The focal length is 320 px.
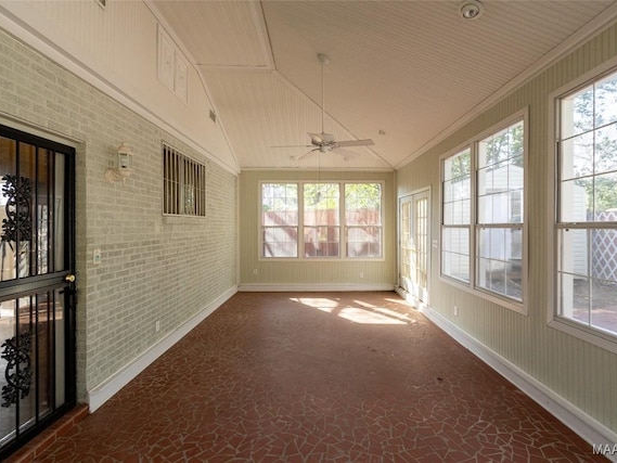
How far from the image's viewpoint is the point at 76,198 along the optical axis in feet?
8.34

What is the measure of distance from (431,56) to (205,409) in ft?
12.6

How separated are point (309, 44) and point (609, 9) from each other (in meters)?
2.67

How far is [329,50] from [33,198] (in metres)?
3.14

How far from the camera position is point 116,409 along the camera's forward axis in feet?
8.72

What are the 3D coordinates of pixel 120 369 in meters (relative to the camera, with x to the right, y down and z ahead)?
(-1.75, 1.28, 3.00)

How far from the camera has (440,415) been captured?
249cm

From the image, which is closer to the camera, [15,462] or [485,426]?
[15,462]

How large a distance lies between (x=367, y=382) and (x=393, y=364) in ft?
1.70

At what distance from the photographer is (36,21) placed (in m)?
2.01

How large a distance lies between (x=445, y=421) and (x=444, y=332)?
7.26ft

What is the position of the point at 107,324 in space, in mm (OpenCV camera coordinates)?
(-1756, 818, 2820)

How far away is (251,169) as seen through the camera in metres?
7.37

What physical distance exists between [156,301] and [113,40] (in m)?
2.60

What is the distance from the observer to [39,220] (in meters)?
2.28

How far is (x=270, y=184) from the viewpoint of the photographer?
24.4 feet

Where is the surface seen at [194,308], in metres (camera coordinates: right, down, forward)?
(-1.70, 1.15, 4.77)

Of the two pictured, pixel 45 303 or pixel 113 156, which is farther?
pixel 113 156

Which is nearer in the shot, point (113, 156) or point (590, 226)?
point (590, 226)

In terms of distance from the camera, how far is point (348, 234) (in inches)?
291

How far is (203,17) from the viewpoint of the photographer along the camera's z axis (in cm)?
367

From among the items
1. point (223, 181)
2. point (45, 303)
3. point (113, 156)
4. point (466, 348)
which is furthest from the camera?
point (223, 181)

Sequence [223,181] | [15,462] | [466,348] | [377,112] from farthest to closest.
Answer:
[223,181], [377,112], [466,348], [15,462]
